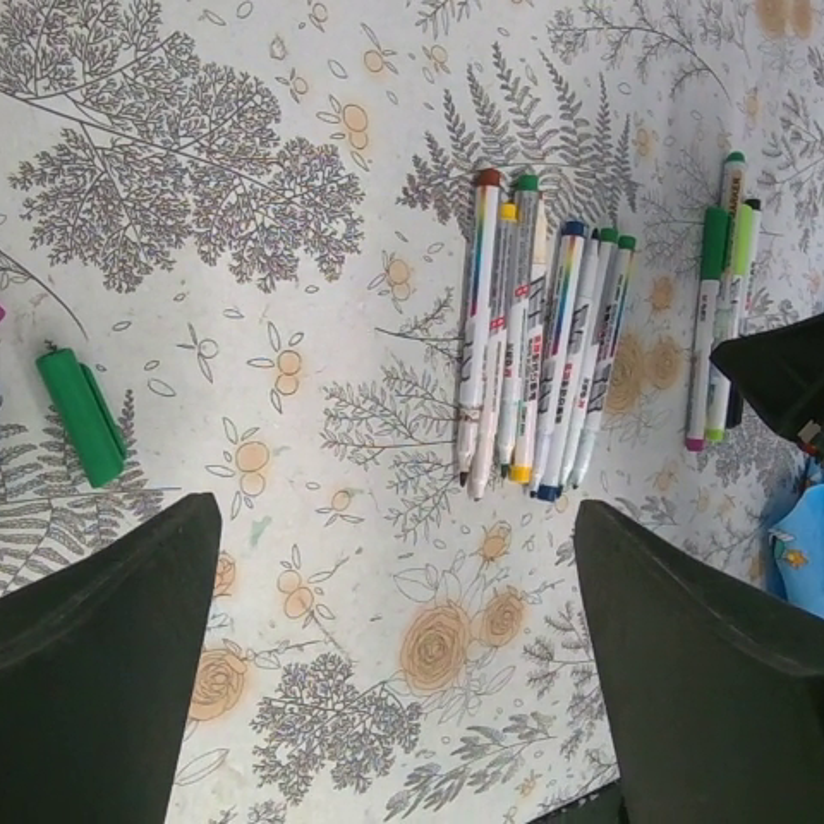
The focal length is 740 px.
> Which way is the pen near (486, 181) from the gripper, left or right?
A: right B: left
A
> What is the current distance between the fingertips and the green cap near (88, 419)?
A: 6.7 cm B: 11.9 cm
B
> how far till the fingertips are even with the pen near (486, 181)
A: 9.7 cm B: 13.8 cm C: 19.6 cm
C
